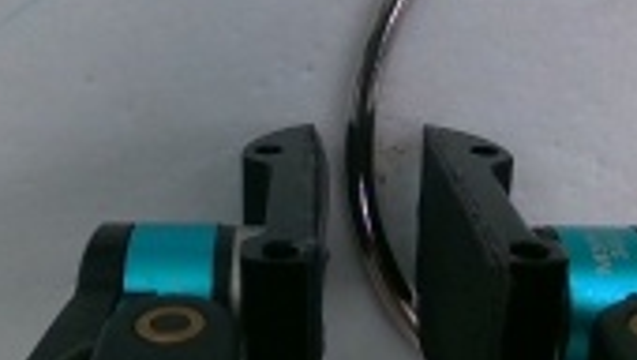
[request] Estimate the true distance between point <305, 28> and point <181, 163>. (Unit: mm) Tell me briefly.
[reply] The distance of point <305, 28> from point <181, 163> is about 24 mm.
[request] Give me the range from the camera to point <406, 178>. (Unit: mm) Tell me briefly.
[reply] The estimated depth of point <406, 178> from the camera is 108 mm.
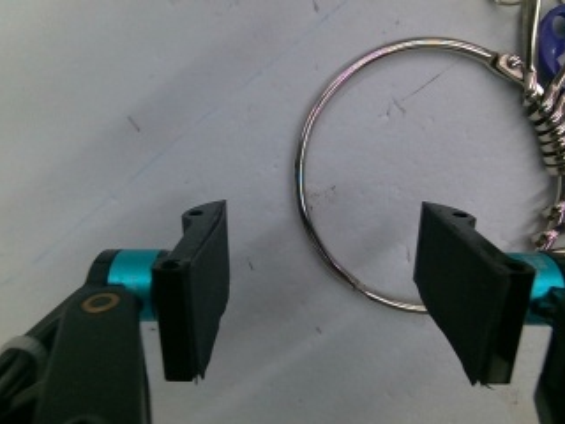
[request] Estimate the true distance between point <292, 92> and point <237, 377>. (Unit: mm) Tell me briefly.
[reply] The distance of point <292, 92> from point <237, 377> is about 95 mm.
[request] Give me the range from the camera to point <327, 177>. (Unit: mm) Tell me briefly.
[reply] The estimated depth of point <327, 177> from the camera is 121 mm.
